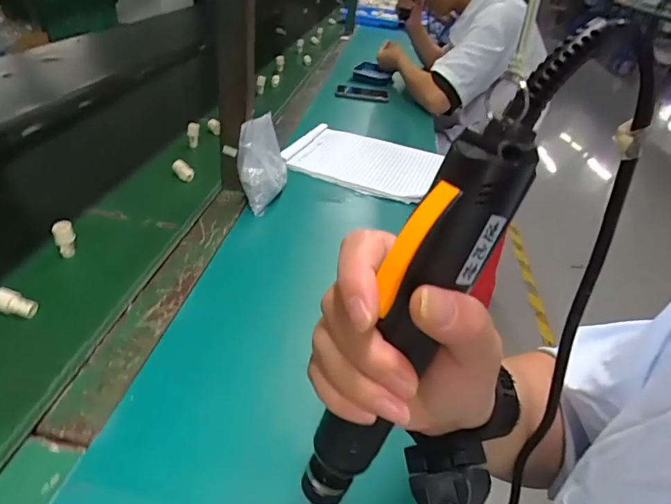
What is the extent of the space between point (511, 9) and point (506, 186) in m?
1.21

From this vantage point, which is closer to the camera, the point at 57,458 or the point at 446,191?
the point at 446,191

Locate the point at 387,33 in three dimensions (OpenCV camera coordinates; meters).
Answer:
(0.237, -1.003, 2.069)

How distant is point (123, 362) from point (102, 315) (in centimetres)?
30.1

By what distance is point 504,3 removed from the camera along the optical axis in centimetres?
112.1

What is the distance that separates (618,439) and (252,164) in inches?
20.58

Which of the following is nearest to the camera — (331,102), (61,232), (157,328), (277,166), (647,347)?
(647,347)

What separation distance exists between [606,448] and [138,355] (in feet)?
1.24

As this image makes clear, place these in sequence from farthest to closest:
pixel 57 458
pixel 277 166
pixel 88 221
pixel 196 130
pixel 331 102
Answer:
1. pixel 331 102
2. pixel 196 130
3. pixel 277 166
4. pixel 88 221
5. pixel 57 458

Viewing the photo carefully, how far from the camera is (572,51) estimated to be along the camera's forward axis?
0.525 feet

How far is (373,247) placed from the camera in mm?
187

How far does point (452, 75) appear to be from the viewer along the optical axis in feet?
3.61

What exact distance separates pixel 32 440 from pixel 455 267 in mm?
357

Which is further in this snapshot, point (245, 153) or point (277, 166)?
point (277, 166)

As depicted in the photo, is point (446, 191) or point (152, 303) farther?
point (152, 303)

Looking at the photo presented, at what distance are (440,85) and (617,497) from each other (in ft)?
3.45

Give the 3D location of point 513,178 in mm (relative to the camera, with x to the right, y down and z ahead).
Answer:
(63, -26, 163)

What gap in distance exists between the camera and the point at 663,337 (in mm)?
274

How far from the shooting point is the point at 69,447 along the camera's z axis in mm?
336

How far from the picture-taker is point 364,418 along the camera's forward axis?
0.20 metres

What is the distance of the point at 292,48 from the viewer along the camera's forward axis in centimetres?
156.2

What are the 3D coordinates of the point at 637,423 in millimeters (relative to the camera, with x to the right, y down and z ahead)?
(158, 90, 239)

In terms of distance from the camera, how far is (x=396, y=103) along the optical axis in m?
1.18
